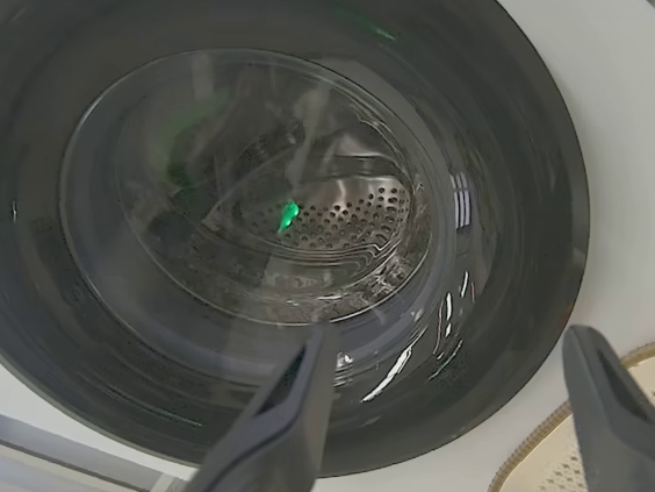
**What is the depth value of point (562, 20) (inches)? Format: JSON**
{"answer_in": 13.3}

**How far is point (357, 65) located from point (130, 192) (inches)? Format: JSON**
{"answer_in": 7.9}

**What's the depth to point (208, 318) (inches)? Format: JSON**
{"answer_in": 20.5}

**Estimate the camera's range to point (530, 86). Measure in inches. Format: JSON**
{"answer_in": 12.6}

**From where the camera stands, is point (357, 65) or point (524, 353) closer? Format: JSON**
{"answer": "point (357, 65)"}

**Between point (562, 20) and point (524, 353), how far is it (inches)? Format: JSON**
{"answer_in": 9.6}

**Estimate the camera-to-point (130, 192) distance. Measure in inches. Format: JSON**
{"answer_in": 18.2}

